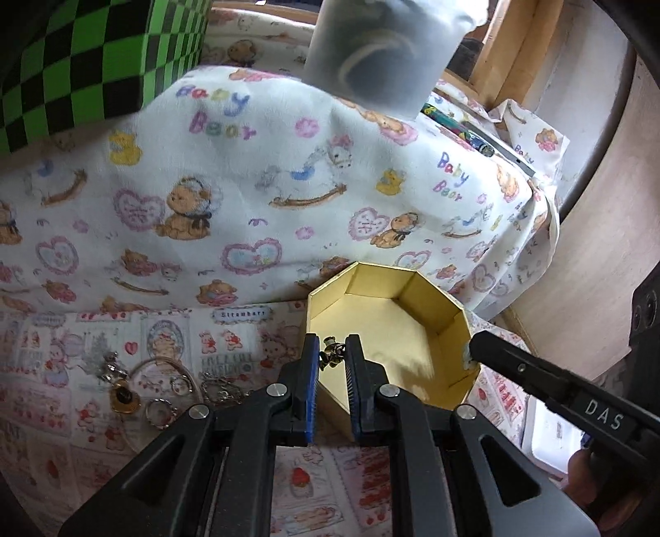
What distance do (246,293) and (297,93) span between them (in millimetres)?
128

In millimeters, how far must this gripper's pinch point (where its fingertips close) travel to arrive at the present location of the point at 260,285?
64

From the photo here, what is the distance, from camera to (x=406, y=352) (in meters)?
0.18

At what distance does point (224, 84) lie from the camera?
74mm

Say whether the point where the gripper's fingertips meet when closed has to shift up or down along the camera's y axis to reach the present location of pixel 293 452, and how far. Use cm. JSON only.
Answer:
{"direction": "down", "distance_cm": 6.7}

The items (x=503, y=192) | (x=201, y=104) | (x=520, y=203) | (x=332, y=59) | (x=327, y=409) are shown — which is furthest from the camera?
(x=520, y=203)

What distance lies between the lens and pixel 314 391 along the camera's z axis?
7.9 cm

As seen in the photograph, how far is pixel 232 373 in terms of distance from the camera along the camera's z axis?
0.463 ft

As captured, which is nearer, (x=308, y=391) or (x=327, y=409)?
(x=308, y=391)

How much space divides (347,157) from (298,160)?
23mm

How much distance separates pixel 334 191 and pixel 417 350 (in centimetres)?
13.5

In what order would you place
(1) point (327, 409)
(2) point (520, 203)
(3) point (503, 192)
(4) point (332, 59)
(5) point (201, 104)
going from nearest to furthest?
(5) point (201, 104)
(4) point (332, 59)
(1) point (327, 409)
(3) point (503, 192)
(2) point (520, 203)

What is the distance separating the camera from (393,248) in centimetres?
18.1

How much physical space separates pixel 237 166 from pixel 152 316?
12.2 cm

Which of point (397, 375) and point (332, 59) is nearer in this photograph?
point (332, 59)

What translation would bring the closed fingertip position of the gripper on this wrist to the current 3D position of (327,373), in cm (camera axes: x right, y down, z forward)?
(0.0, 2.9, 2.7)

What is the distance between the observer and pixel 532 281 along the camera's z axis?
0.26 m

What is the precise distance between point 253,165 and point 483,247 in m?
0.21

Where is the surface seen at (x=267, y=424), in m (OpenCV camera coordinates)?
(-0.018, 0.043, 0.062)

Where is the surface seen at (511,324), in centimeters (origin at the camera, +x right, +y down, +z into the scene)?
(27.0, 7.2, 29.7)

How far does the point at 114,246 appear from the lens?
3.91 inches

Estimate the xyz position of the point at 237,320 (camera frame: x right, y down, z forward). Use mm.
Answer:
(-62, 30, 164)

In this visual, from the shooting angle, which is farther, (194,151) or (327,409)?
(327,409)

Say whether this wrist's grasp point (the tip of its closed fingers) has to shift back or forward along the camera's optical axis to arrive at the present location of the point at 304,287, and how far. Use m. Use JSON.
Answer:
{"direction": "forward", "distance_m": 0.053}

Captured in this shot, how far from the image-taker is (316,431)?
0.13 metres

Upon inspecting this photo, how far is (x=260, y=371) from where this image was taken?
14.9 cm

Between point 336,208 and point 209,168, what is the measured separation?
2.77 inches
